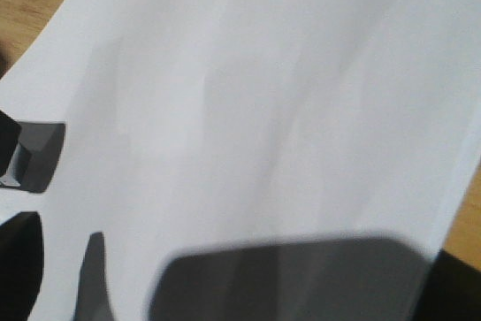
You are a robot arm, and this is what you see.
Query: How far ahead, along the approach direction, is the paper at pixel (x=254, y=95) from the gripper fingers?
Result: Close to 6.0cm.
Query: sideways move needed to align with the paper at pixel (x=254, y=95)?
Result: 2.2cm right to line up with the paper at pixel (x=254, y=95).
